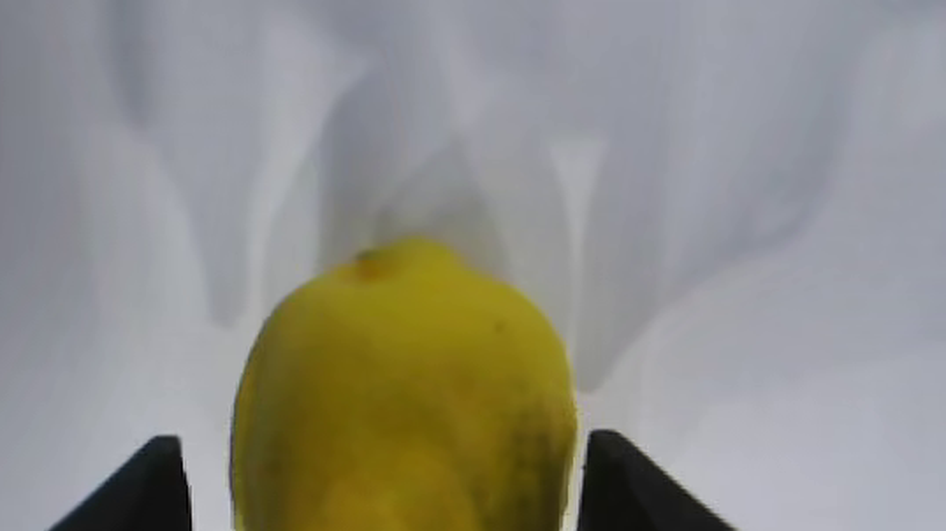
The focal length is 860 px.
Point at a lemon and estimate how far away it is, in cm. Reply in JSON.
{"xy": [405, 424], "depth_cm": 10.6}
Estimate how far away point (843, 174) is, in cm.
12.0
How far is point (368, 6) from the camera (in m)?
0.124
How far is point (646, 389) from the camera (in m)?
0.136
